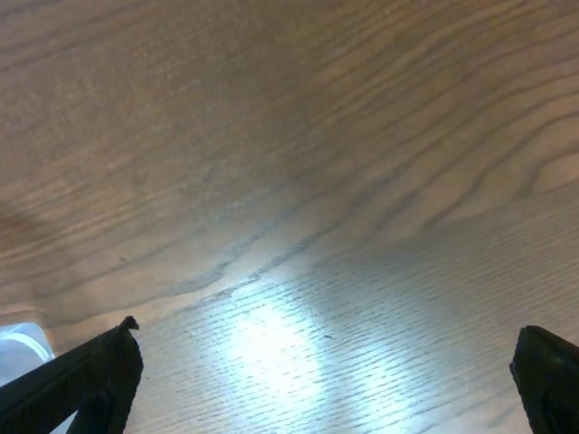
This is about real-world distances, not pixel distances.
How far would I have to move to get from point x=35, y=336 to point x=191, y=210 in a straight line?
Roughly 161 mm.
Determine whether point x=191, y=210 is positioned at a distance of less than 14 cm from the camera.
no
